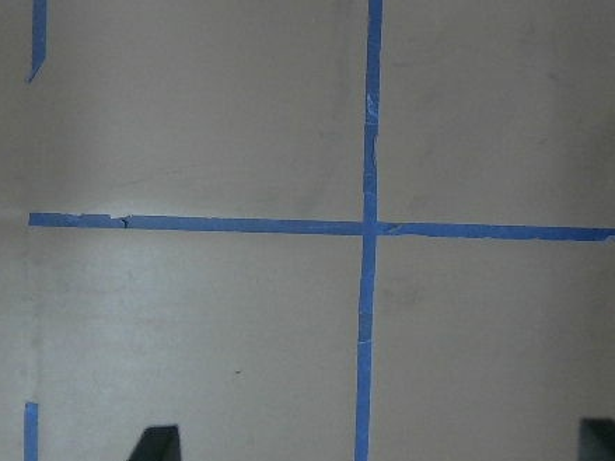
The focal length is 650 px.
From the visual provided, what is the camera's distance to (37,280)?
1.598ft

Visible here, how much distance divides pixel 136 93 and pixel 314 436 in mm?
284

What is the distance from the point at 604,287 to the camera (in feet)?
1.555

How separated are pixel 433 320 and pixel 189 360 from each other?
0.598 ft

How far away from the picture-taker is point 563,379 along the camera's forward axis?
1.578ft

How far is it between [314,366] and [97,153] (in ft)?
0.731

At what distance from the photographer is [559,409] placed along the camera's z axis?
483mm

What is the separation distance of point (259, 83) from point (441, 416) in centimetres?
27.9

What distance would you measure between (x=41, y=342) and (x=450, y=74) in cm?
35.9

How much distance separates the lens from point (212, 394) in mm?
491

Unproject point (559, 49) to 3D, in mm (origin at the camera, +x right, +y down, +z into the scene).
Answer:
(182, -130, 460)

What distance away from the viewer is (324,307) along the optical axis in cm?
48.2

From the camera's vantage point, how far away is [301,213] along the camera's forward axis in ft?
1.564

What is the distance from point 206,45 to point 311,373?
252 millimetres

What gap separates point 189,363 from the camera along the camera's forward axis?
489 mm

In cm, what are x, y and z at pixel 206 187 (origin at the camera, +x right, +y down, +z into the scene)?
(-7.4, -3.2, 47.7)

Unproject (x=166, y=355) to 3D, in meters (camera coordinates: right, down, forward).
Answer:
(-0.104, 0.092, 0.489)

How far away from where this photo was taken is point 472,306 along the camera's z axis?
47.8 cm
